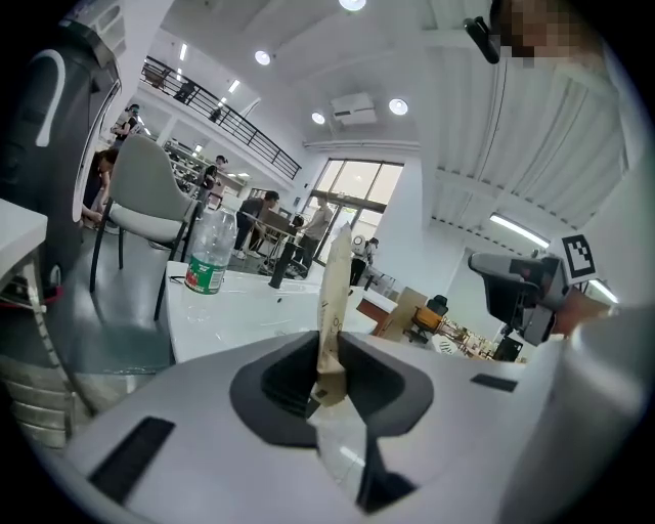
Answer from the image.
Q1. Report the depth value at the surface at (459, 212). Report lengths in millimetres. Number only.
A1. 2690

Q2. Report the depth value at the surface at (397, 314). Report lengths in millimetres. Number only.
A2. 3505

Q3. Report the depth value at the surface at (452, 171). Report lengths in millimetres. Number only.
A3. 1810

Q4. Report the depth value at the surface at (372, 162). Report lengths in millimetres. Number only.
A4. 5042

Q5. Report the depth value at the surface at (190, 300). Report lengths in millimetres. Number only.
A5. 206

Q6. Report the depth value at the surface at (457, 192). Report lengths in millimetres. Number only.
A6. 2166

